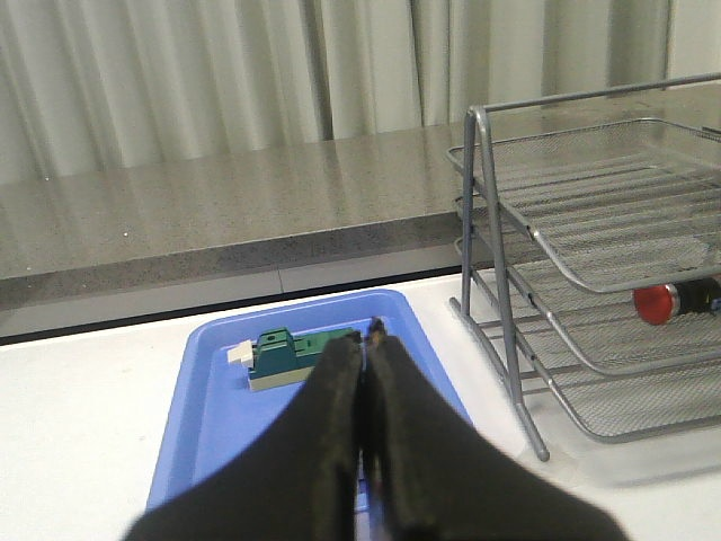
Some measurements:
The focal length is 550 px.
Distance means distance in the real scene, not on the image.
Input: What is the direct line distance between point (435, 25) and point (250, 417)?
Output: Just about 97.5 centimetres.
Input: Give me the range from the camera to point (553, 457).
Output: I'd say 45.5 centimetres.
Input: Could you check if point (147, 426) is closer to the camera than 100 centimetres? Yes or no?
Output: Yes
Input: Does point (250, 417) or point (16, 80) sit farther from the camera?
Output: That's point (16, 80).
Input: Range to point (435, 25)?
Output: About 121.6 centimetres from the camera.
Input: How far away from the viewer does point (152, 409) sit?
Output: About 58.1 centimetres.
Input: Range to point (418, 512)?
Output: 6.1 centimetres.
